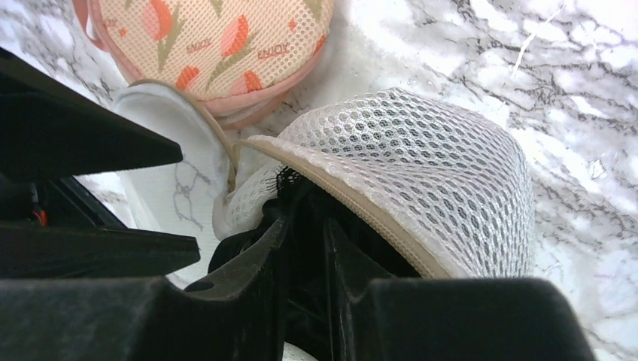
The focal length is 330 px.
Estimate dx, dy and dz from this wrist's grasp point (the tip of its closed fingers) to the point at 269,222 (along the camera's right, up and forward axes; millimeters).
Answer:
(-17, 0, 2)

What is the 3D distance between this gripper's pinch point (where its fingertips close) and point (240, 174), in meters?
0.050

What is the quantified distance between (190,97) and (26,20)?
23.9cm

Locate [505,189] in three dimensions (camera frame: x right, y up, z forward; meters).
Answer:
(0.073, -0.003, 0.128)

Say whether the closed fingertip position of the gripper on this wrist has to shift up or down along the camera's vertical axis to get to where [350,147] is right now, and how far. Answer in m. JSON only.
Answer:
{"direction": "up", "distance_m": 0.032}

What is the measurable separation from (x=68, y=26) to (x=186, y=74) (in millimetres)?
159

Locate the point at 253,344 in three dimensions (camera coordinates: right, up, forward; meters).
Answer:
(-0.013, -0.031, 0.062)

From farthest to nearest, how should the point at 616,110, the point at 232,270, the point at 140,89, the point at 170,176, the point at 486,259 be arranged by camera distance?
the point at 170,176 > the point at 140,89 > the point at 616,110 > the point at 486,259 > the point at 232,270

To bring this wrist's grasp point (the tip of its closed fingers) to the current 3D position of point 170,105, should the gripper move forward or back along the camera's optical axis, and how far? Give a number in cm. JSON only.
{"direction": "forward", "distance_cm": 5.9}

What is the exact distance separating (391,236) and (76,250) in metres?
0.101

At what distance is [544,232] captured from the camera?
0.200m

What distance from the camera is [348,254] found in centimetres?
9.8

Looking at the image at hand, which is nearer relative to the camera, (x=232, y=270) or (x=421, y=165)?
(x=232, y=270)

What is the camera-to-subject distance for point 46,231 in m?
0.099

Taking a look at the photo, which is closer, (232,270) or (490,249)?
(232,270)

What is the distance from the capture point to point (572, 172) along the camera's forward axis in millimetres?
190

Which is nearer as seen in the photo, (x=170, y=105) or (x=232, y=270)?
(x=232, y=270)

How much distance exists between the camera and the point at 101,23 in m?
0.232

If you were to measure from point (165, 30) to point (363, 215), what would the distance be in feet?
0.705

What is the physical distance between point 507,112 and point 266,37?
153mm

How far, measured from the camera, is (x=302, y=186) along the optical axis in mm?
143

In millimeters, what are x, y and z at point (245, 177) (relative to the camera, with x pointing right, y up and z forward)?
(-39, 3, 168)

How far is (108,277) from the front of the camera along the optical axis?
0.124 metres

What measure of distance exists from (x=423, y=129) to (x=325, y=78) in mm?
117

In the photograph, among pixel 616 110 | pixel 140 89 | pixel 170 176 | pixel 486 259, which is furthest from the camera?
pixel 170 176

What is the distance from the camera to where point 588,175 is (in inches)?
7.38

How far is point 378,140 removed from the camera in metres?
0.125
